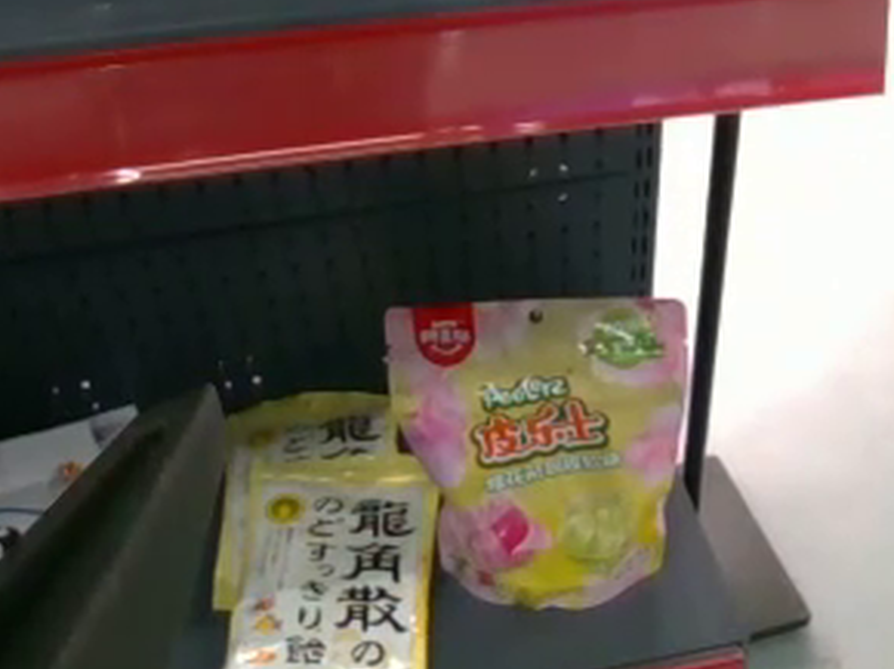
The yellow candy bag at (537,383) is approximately 157mm in width.
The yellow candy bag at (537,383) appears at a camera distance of 583mm.
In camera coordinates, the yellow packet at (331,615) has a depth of 639mm.
